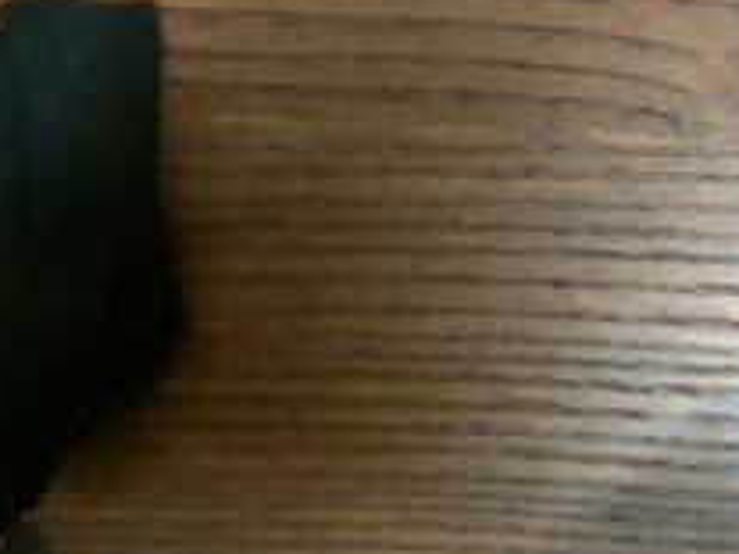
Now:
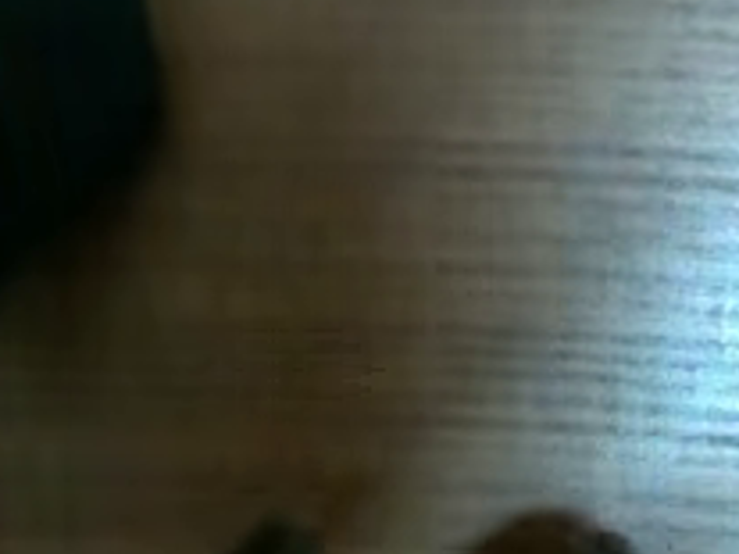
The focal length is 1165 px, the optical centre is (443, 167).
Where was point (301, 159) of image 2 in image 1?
[285, 351]
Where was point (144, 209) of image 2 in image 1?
[170, 390]
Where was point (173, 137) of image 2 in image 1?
[191, 336]
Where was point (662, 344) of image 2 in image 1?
[552, 486]
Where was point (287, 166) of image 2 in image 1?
[275, 356]
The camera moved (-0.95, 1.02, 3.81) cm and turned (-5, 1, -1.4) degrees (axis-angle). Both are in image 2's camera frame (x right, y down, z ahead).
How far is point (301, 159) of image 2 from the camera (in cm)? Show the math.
Same point in image 1: (285, 351)
Lens distortion: small
With the camera's turn undone = (285, 351) rotated by (5, -1, 1.4) degrees = (263, 244)
Shift in y = 244 - 159 = 85 px
Pixels from centre = 244 - 167 = 77 px
Depth = (focal length * move down - pixels from centre * move ahead) / shift = (1165 * 1.02 - 77 * 3.81) / 85 = (1188.3 - 293.37) / 85 = 894.93 / 85 = 10.5 cm
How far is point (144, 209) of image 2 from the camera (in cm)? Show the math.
Same point in image 1: (170, 390)
Lens distortion: small
With the camera's turn undone = (170, 390) rotated by (5, -1, 1.4) degrees = (148, 280)
Shift in y = 280 - 209 = 71 px
Pixels from centre = 280 - 167 = 113 px
Depth = (focal length * move down - pixels from centre * move ahead) / shift = (1165 * 1.02 - 113 * 3.81) / 71 = (1188.3 - 430.53) / 71 = 757.77 / 71 = 10.7 cm
